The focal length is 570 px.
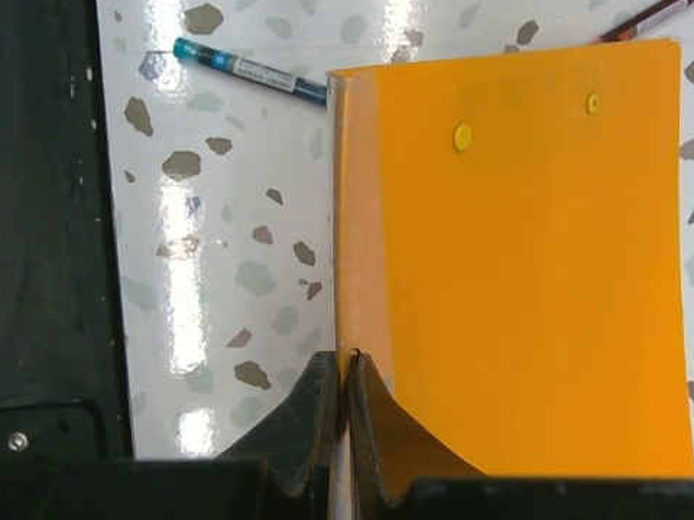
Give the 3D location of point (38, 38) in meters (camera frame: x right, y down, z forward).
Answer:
(-0.146, -0.105, 0.274)

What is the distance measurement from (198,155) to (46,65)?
0.081 m

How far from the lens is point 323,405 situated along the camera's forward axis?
4.05 inches

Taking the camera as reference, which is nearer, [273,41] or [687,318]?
[273,41]

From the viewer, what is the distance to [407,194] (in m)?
0.169

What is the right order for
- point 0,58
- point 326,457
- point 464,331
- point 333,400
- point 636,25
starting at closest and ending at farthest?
point 326,457, point 333,400, point 464,331, point 0,58, point 636,25

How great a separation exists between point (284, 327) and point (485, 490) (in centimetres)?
26.3

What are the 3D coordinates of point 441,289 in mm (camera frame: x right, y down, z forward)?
(31, 10, 185)

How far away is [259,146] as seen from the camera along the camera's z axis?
28.7cm

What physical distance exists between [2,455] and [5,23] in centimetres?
20.7

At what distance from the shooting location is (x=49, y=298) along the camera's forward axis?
27.8cm

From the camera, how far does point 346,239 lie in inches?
5.51

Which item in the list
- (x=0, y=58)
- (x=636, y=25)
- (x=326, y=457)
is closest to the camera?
(x=326, y=457)

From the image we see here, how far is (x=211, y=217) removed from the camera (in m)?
0.286

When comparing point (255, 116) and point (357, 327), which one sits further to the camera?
point (255, 116)

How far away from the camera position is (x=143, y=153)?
28.3cm

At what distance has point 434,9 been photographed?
29.2cm

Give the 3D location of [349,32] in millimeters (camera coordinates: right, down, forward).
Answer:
(1, -112, 289)

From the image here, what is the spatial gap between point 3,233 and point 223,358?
0.399 feet

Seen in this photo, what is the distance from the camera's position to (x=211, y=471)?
33mm

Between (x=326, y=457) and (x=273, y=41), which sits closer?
(x=326, y=457)

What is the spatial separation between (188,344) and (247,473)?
10.45 inches

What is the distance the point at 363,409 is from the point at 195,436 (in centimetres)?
21.6
